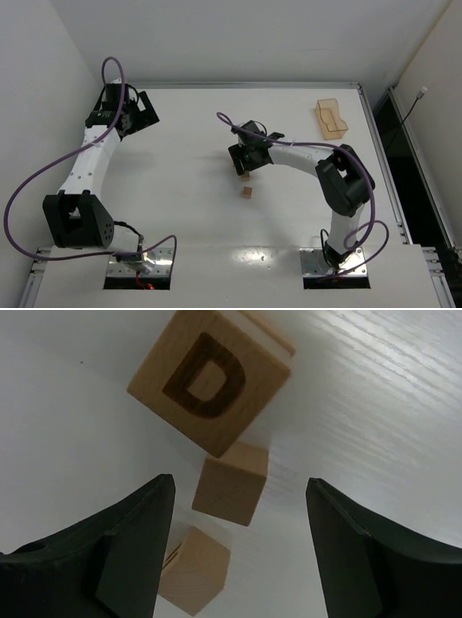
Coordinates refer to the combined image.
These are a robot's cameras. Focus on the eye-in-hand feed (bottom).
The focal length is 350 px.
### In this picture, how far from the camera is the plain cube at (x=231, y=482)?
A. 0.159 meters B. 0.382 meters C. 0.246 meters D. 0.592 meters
A

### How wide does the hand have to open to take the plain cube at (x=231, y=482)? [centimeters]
2.9 centimeters.

